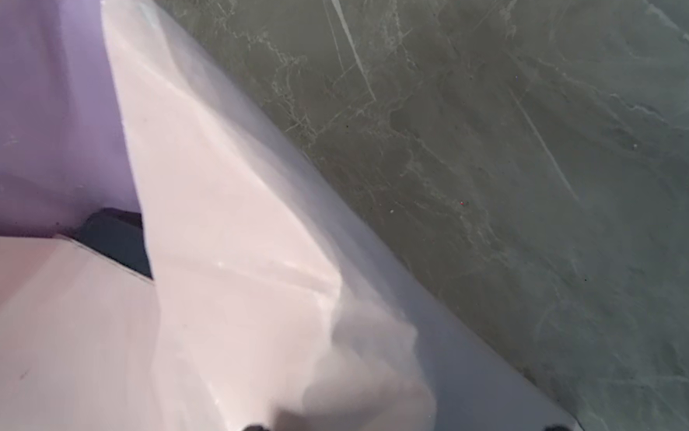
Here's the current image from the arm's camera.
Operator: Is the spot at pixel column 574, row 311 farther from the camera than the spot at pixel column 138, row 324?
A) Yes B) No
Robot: A
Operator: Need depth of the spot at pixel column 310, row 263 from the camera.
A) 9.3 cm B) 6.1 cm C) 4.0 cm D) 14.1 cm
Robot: A
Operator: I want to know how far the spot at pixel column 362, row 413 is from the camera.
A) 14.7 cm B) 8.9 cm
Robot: B
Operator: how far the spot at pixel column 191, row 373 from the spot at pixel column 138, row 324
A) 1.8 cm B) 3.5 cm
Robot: B
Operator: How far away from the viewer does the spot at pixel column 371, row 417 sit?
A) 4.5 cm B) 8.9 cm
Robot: B
